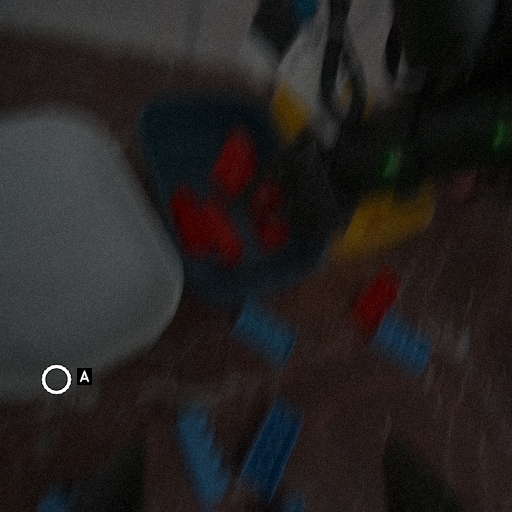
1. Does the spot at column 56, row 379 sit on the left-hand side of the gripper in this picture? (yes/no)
yes
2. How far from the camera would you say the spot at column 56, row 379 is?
~9.2 inches
